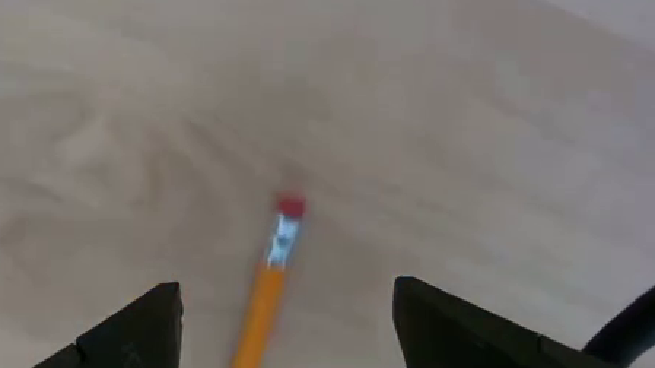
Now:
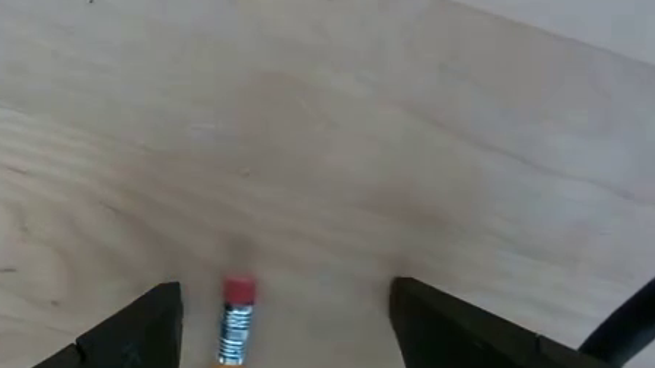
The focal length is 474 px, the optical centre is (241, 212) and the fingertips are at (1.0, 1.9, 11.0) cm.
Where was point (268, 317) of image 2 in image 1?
[312, 231]
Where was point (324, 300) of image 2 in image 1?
[358, 223]
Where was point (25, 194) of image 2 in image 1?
[124, 108]
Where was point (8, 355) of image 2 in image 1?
[94, 240]
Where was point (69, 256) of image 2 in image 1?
[153, 163]
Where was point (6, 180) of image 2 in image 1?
[110, 95]
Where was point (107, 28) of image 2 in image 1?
out of view
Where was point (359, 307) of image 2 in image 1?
[387, 233]
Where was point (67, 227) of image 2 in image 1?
[154, 138]
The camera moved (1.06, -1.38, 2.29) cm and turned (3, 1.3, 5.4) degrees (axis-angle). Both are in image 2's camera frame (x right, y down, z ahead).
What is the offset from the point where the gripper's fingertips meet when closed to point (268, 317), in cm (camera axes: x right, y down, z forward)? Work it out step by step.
Same point in image 1: (312, 231)
Lens distortion: small
Corrected for the turn = (312, 231) rotated by (-3, -1.3, -5.4) degrees = (304, 250)
Disparity in y = 250 - 317 = -67 px
Pixels from centre = 250 - 212 = 38 px
Depth = (focal length * move down - pixels from centre * move ahead) / disparity = (474 * (-1.38) - 38 * 2.29) / (-67) = (-654.12 - 87.02) / (-67) = -741.14 / (-67) = 11.1 cm
Right of the camera = (x - centre x) * depth / focal length = (268 - 241) * 11.1 / 474 = 0.6 cm
Down from the camera = (y - centre y) * depth / focal length = (317 - 212) * 11.1 / 474 = 2.5 cm
From the fingertips = (right, down, depth) - fingertips = (0.6, 2.5, 11.1) - (1.0, 1.9, 11.0) = (-0.4, 0.6, 0.1) cm
Is that point where the fingertips would close? yes
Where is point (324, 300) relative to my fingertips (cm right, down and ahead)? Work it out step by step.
Same point in image 1: (358, 223)
Lens distortion: small
Corrected for the turn = (358, 223) rotated by (-3, -1.3, -5.4) degrees = (349, 237)
Disparity in y = 237 - 300 = -63 px
Pixels from centre = 237 - 212 = 25 px
Depth = (focal length * move down - pixels from centre * move ahead) / disparity = (474 * (-1.38) - 25 * 2.29) / (-63) = (-654.12 - 57.25) / (-63) = -711.37 / (-63) = 11.3 cm
Right of the camera = (x - centre x) * depth / focal length = (324 - 241) * 11.3 / 474 = 2.0 cm
Down from the camera = (y - centre y) * depth / focal length = (300 - 212) * 11.3 / 474 = 2.1 cm
From the fingertips = (right, down, depth) - fingertips = (2.0, 2.1, 11.3) - (1.0, 1.9, 11.0) = (1.0, 0.2, 0.3) cm
Is that point where the fingertips would close? yes
